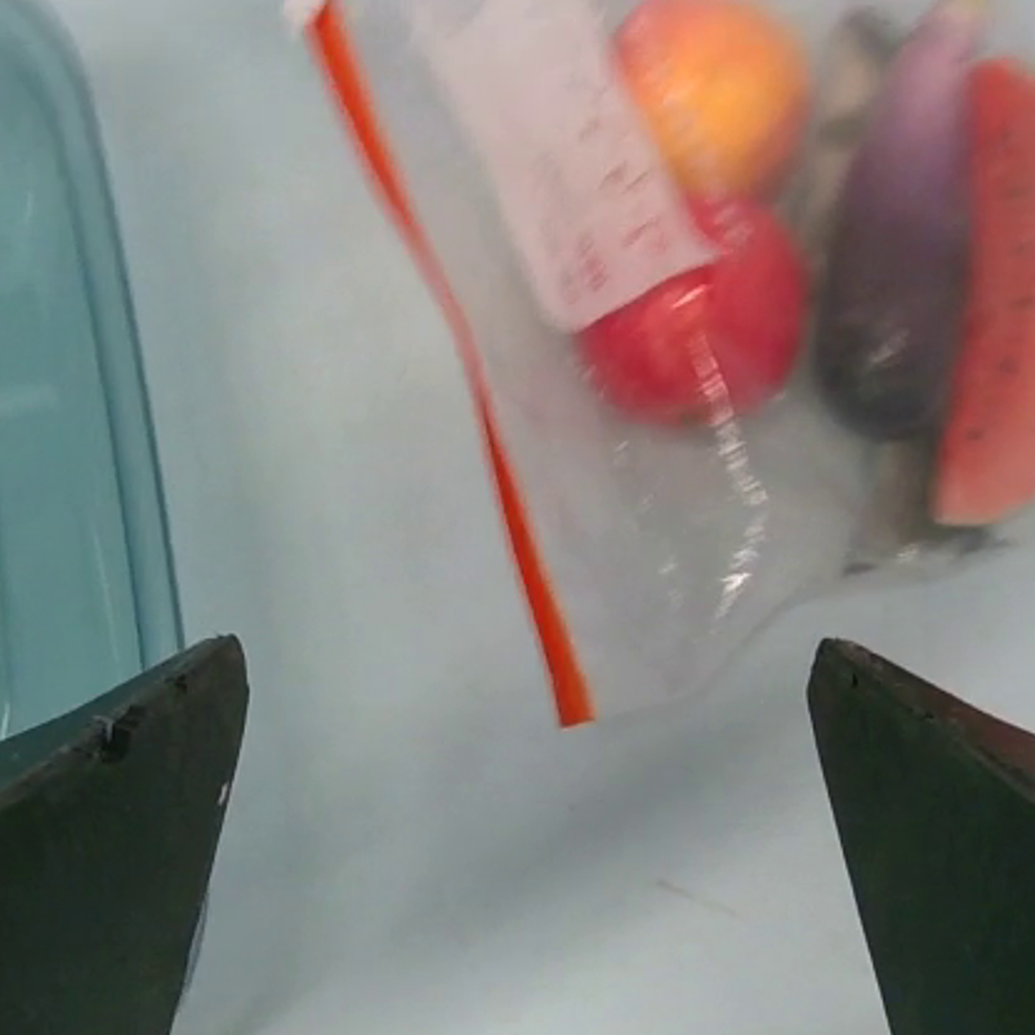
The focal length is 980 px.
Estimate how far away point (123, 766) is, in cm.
10.6
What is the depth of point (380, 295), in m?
0.360
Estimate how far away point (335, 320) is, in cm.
35.7
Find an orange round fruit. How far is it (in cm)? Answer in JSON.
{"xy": [714, 71], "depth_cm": 30.8}
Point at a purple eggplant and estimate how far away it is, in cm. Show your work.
Location: (899, 243)
Edges: (844, 184), (968, 200)
Size in the image = √((968 − 844)² + (200 − 184)²) = 125 px
Physical size ≈ 4.5 cm
Depth = focal length × physical size ÷ size in the image = 980 × 4.5 ÷ 125 = 35.3 cm
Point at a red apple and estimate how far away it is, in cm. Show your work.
Location: (704, 345)
Edges: (634, 416), (790, 232)
Size in the image = √((790 − 634)² + (416 − 232)²) = 241 px
Physical size ≈ 8.0 cm
Depth = focal length × physical size ÷ size in the image = 980 × 8.0 ÷ 241 = 32.5 cm
